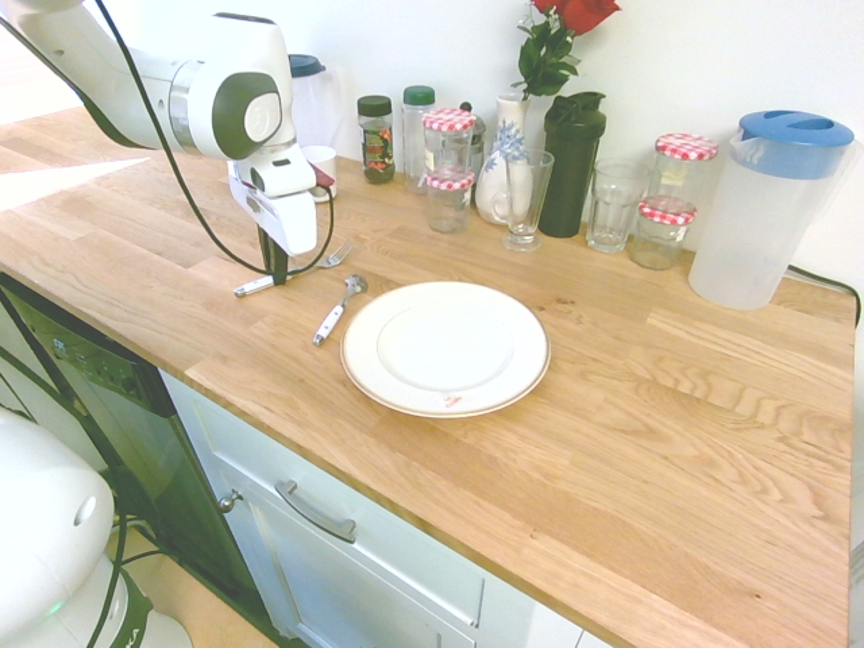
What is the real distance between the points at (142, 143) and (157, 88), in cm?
6.8
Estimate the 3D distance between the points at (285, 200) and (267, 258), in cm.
15.2
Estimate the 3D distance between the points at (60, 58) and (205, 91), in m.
0.115
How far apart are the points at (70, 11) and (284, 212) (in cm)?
28.9
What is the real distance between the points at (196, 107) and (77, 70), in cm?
9.9
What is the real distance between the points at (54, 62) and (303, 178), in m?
0.249
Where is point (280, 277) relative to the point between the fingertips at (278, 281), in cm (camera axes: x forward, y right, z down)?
-1.5, 0.6, -0.5
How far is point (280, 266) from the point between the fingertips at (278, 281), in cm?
3.7
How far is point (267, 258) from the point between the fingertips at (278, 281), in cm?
4.4
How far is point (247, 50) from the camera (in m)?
0.547
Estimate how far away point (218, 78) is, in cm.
51.2
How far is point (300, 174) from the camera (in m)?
0.633
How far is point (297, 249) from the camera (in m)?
0.661
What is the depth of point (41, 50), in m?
0.449
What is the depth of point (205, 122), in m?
0.514
